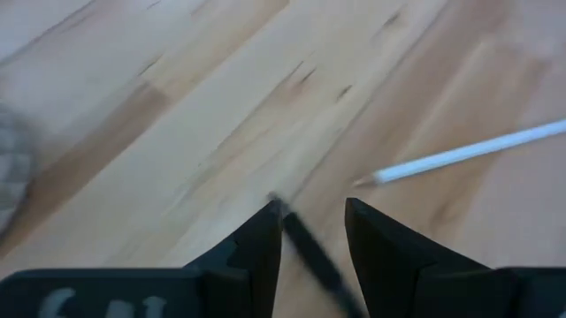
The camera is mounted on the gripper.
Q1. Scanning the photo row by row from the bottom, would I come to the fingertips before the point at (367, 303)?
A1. Nope

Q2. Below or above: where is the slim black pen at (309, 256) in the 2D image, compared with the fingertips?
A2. Below

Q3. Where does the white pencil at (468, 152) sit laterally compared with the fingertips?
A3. Right 9.2cm

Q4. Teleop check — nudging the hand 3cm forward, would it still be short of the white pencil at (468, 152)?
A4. Yep

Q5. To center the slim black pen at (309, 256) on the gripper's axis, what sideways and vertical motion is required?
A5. Right 0.1cm, down 3.5cm

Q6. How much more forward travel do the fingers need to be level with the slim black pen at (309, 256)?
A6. 1.8cm

